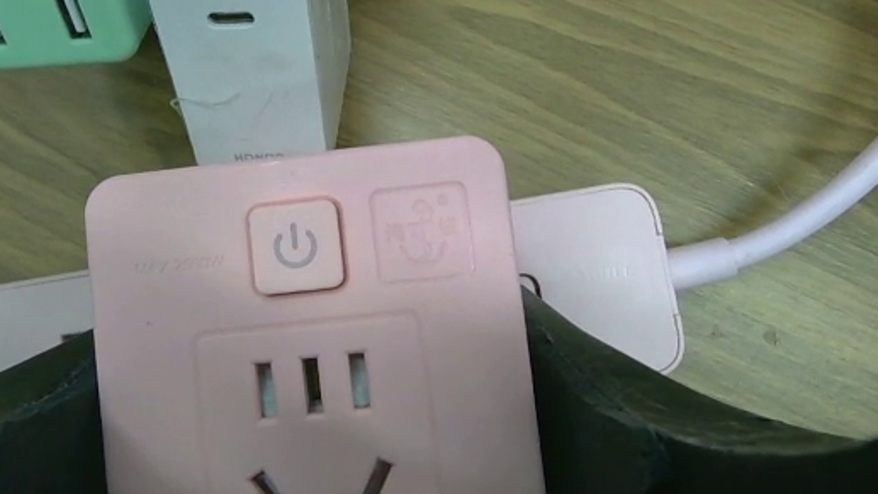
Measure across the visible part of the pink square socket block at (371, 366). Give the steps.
Real size ≈ 6.0 cm
Edge pixels: (101, 394), (527, 351)
Size in pixels = √((527 − 101)² + (394 − 351)²) = 428 px
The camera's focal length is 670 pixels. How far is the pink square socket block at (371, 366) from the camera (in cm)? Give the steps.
Depth = focal length × real size ÷ size in pixels = 670 × 6.0 ÷ 428 = 9.4 cm
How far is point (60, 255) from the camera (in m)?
0.175
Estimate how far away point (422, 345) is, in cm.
9.3
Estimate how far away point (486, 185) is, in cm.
9.6
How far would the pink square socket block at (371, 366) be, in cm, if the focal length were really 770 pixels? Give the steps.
Depth = focal length × real size ÷ size in pixels = 770 × 6.0 ÷ 428 = 10.8 cm
